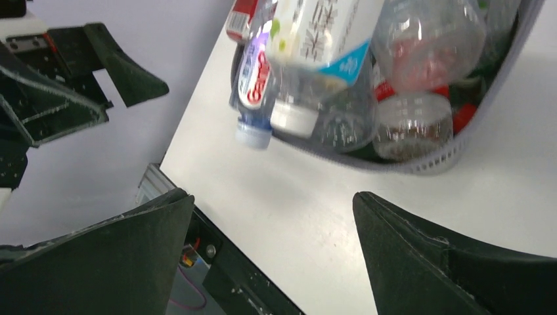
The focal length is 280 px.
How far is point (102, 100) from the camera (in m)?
0.34
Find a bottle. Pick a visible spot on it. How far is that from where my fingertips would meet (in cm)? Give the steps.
Where the fingertips would meet: at (271, 191), depth ~ 14.9 cm
Bottle: at (252, 98), depth ~ 22.2 cm
Forward = object depth - fingertip depth = 22.2 - 14.9 = 7.3 cm
Right of the fingertips ~ -1.6 cm
Down from the fingertips ~ -6.4 cm
Total distance = sqrt(forward**2 + right**2 + down**2) = sqrt(7.3**2 + (-1.6)**2 + (-6.4)**2) = 9.8 cm
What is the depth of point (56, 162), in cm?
69.9
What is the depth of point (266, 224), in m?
0.62
